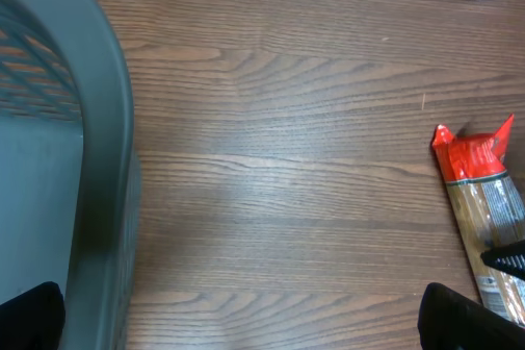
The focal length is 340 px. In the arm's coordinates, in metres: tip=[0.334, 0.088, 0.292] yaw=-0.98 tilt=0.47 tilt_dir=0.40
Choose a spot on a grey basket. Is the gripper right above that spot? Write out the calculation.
Grey basket: at (21, 165)
Going straight down, the gripper lands at: (210, 211)
Offset right in the picture ≈ -0.203 m
Offset up in the picture ≈ 0.051 m
Picture right, in the arm's axes = (cos(yaw), sin(yaw)) = (cos(-0.98), sin(-0.98)) = (0.557, -0.830)
Picture up, in the arm's axes = (-sin(yaw), cos(yaw)) = (0.830, 0.557)
Move = offset right · picture right + offset up · picture up = -0.203 · (0.557, -0.830) + 0.051 · (0.830, 0.557) = (-0.071, 0.197) m
New position = tip + move = (0.334, 0.088) + (-0.071, 0.197) = (0.263, 0.285) m
Distance to move = √((-0.071)² + 0.197²) = 0.209 m
Lined up (within 0.02 m)? 0.209 ≥ 0.02, so no
